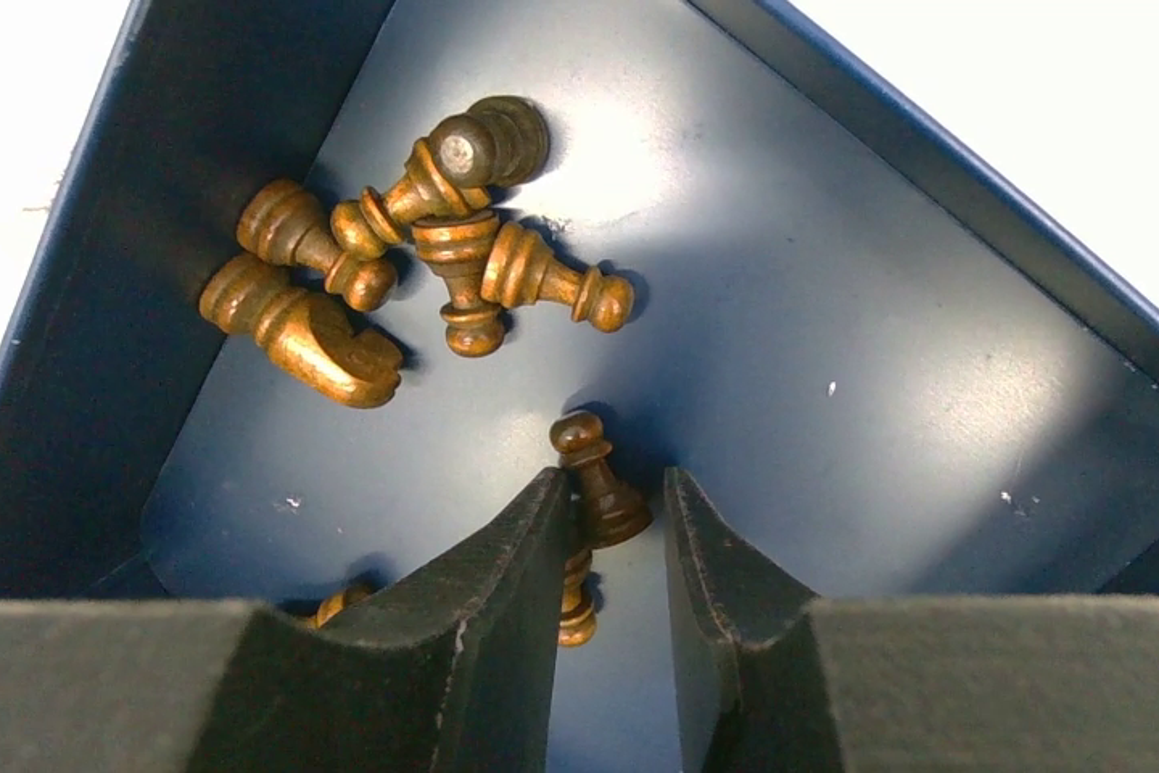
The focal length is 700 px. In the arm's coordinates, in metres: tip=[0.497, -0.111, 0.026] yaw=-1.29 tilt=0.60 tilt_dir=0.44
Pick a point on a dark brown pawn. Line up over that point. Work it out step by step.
Dark brown pawn: at (615, 516)
Where the gripper would land: (614, 482)
Offset right in the picture ~ 0.001 m
Offset up in the picture ~ -0.004 m
Picture right, in the arm's axes = (cos(yaw), sin(yaw)) = (cos(-1.29), sin(-1.29)) = (0.277, -0.961)
Picture up, in the arm's axes = (-sin(yaw), cos(yaw)) = (0.961, 0.277)
Move = offset right * picture right + offset up * picture up = 0.001 * (0.277, -0.961) + (-0.004) * (0.961, 0.277) = (-0.004, -0.002) m
New position = tip + move = (0.497, -0.111) + (-0.004, -0.002) = (0.493, -0.113) m
Length of the move = sqrt((-0.004)**2 + (-0.002)**2) = 0.004 m
Lined up before the move (within 0.02 m)? 0.004 < 0.02, so yes
